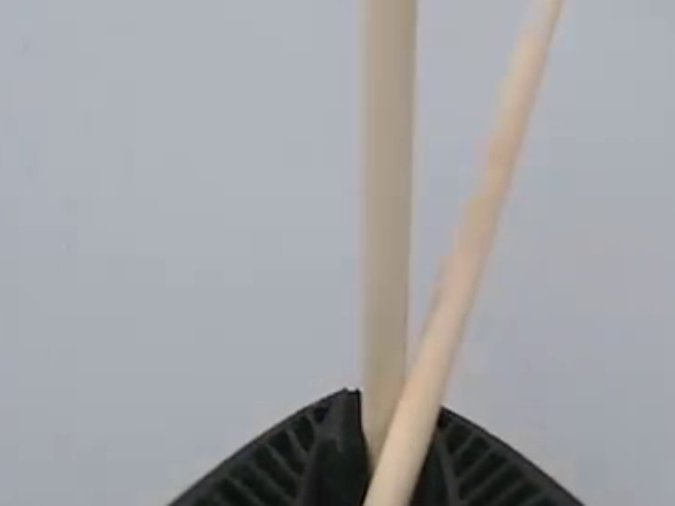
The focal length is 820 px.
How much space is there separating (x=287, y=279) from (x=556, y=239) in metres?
0.14

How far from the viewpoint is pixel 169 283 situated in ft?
1.41

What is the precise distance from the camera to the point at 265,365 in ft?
1.43

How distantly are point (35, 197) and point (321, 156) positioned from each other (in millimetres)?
141

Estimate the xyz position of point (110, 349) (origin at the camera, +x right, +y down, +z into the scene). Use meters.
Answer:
(-0.115, 0.050, 0.447)

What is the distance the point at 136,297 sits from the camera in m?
0.43

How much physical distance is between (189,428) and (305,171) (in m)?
0.16

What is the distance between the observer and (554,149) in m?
0.38

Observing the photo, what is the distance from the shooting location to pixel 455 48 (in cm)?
37.7

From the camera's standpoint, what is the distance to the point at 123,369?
0.45 metres

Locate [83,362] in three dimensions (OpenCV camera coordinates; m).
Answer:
(-0.130, 0.057, 0.452)

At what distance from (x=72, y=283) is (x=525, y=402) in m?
0.24

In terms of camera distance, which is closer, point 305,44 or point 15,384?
point 305,44

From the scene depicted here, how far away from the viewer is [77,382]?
1.499 feet

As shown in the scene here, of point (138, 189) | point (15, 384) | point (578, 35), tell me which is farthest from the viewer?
point (15, 384)

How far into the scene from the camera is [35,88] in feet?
1.33

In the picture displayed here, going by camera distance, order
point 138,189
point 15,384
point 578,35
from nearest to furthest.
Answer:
point 578,35 < point 138,189 < point 15,384

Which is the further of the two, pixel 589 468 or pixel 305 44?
pixel 589 468

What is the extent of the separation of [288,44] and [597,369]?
220 millimetres

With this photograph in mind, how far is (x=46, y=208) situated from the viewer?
0.42m

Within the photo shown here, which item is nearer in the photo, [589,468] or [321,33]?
[321,33]

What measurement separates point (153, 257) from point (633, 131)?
0.790ft

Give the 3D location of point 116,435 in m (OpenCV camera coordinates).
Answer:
(-0.117, 0.098, 0.466)
